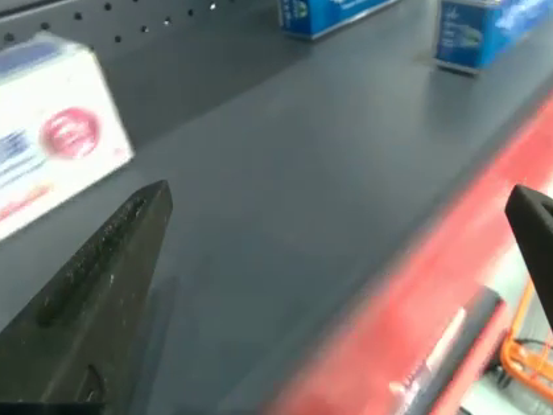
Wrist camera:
[request] Which of the shelf at pixel [318, 151] and the blue boxes at pixel [496, 16] is at the front, depth-wise? Reply in plain English.
[reply] Of the blue boxes at pixel [496, 16] and the shelf at pixel [318, 151], the one nearer the lens is the shelf.
[request] So how far is the shelf at pixel [318, 151] from point [326, 11], in cm? Reply in plain English.
[reply] distance from the shelf at pixel [318, 151] to point [326, 11] is roughly 17.7 centimetres
[request] So how much further back is point [326, 11] than point [500, 61], then, in cm? Reply in plain English.
[reply] The distance from the camera to point [326, 11] exceeds that to point [500, 61] by 5.9 centimetres.
[request] In this photo, does point [215, 157] lie less than 11 centimetres from the point the shot was taken from? Yes or no?
[reply] No.
[request] Does point [532, 213] appear deeper in the image than point [49, 247]? Yes or no?
[reply] No.
[request] What's the length of the vector from the blue boxes at pixel [496, 16] to point [215, 157], in cm? Reply in plain English.
[reply] Between the blue boxes at pixel [496, 16] and point [215, 157], the distance is 20.1 centimetres.
[request] What's the camera depth reading for point [58, 176], in cm? Reply in plain English.
[reply] The depth at point [58, 176] is 21.3 centimetres.
[request] Compute the depth of point [512, 111] in camera coordinates. (in cm) Reply in plain English.
[reply] The camera is separated from point [512, 111] by 24.1 centimetres.
